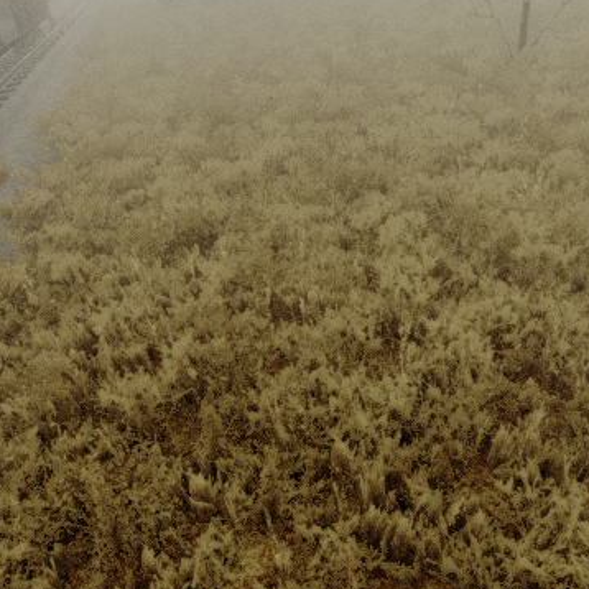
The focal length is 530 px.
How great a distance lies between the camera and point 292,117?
35.2 ft

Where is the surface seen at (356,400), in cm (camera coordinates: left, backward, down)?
(-42, -388, 77)

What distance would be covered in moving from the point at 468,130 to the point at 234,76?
23.9ft

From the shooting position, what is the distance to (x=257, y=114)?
10.1 m

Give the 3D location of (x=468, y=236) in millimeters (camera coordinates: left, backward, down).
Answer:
(-1797, -5815, -617)

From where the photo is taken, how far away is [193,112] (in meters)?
11.4

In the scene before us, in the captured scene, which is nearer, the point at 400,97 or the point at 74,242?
the point at 74,242

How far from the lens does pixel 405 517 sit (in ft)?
10.9

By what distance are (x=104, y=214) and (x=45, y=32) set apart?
27253mm

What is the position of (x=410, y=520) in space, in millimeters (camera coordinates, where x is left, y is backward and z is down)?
(-710, -3422, 1425)

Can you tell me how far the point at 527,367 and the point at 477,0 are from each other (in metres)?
19.1

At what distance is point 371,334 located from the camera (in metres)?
4.41

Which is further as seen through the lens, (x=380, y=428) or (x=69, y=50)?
(x=69, y=50)

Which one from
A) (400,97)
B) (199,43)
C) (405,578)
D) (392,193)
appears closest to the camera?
(405,578)

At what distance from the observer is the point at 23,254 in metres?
6.64

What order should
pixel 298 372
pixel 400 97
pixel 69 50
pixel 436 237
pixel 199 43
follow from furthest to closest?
pixel 69 50, pixel 199 43, pixel 400 97, pixel 436 237, pixel 298 372

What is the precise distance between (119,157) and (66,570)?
8.03 m

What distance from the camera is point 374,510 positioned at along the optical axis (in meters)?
3.28

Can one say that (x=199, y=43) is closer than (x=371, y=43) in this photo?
No

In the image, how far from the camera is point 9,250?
258 inches

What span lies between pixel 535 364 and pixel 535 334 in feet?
0.94

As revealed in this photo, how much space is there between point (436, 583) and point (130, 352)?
307 centimetres

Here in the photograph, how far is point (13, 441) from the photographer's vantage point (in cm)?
394
